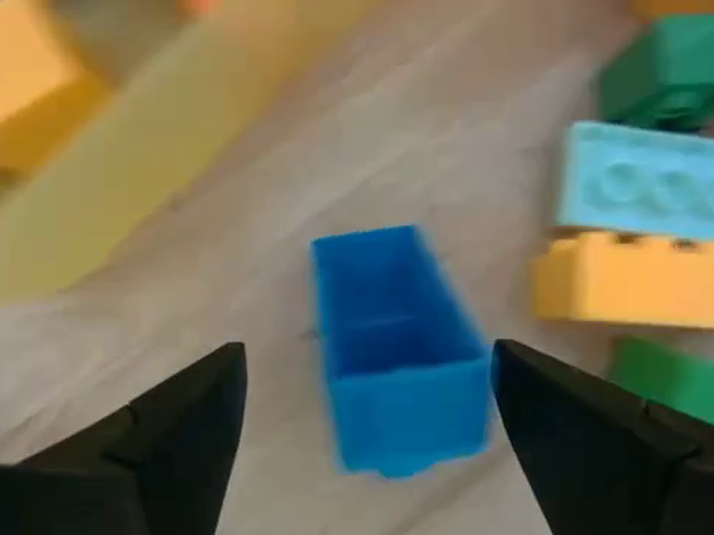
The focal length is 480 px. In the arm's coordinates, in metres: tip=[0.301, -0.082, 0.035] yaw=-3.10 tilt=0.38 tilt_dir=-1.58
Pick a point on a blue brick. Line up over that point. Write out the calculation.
Blue brick: at (396, 345)
Where the gripper would land: (354, 340)
Error right in the image: about 0.013 m
Error up in the image: about -0.002 m
Image right, in the arm's axes = (cos(yaw), sin(yaw)) = (cos(-3.10), sin(-3.10)) = (-0.999, -0.042)
Image up, in the arm's axes = (-sin(yaw), cos(yaw)) = (0.042, -0.999)
Move = error right * image right + error up * image up = 0.013 * (-0.999, -0.042) + (-0.002) * (0.042, -0.999) = (-0.013, 0.001) m
New position = tip + move = (0.301, -0.082) + (-0.013, 0.001) = (0.288, -0.081) m
Distance to move = sqrt((-0.013)^2 + 0.001^2) = 0.013 m
Lined up before moving (within 0.02 m)? 0.013 < 0.02, so yes
